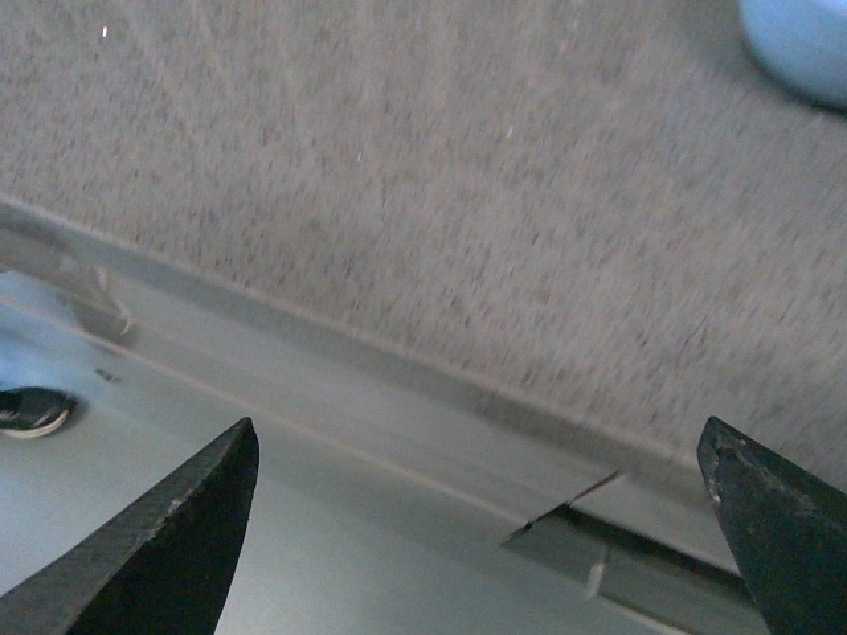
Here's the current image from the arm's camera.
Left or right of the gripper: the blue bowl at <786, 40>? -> Looks like right.
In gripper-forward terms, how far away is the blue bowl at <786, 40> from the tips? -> About 182 mm along the axis.
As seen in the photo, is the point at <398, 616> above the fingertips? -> No.
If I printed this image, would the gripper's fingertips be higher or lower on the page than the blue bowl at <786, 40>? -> The gripper's fingertips are lower in the image.
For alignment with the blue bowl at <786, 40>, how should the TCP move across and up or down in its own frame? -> Move the gripper 150 mm right and 63 mm up.
